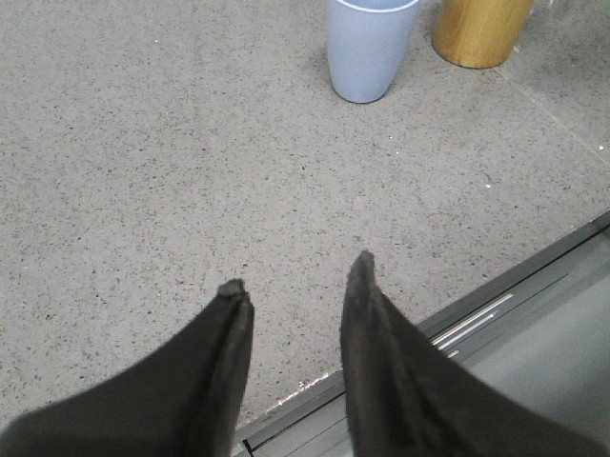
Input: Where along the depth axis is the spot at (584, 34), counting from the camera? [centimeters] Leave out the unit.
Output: 51.1
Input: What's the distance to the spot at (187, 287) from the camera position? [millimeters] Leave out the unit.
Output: 339
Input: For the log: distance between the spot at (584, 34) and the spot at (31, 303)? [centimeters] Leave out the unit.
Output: 58.5
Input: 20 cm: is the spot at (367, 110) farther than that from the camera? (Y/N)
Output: Y
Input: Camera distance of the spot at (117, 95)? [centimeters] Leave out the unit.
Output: 44.8
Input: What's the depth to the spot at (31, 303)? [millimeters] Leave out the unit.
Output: 330
